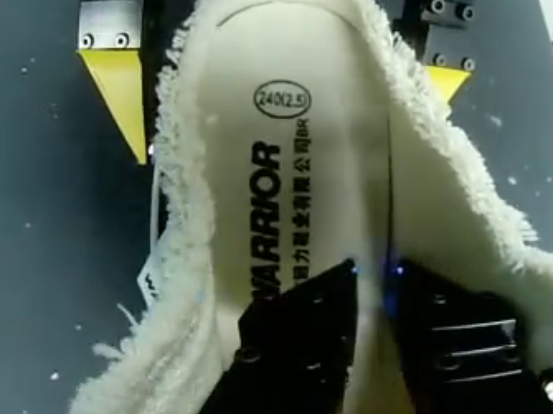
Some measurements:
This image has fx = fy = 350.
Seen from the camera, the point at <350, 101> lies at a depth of 102mm.
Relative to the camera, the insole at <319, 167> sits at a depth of 106mm.
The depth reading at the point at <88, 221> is 120mm.
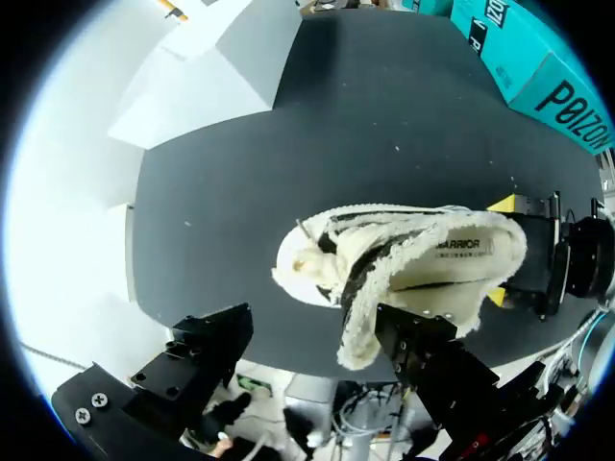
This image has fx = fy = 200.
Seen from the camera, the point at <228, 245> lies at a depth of 262mm.
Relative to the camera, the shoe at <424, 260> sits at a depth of 174mm.
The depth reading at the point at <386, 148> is 207mm.
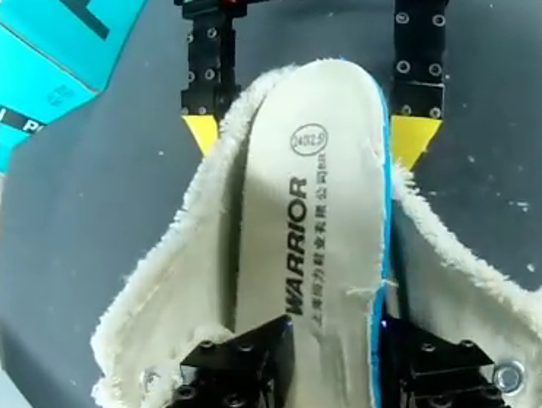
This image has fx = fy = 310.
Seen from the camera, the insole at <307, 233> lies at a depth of 110mm.
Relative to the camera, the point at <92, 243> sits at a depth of 203mm.
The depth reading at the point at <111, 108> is 228mm.
